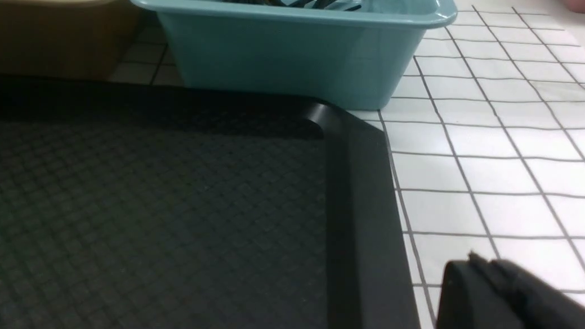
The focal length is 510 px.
> Looking at this photo, what's the depth of the spot at pixel (x=317, y=125)?
410 millimetres
> How far from the camera would you say the spot at pixel (x=30, y=236) is?
304 millimetres
> the depth at the spot at pixel (x=119, y=219)?
319 millimetres
> How far is the spot at pixel (x=0, y=118) from me, looking through this camera?
394 millimetres
> Please verify whether the lens is less than 870 millimetres from the spot at pixel (x=247, y=75). True or false?
true
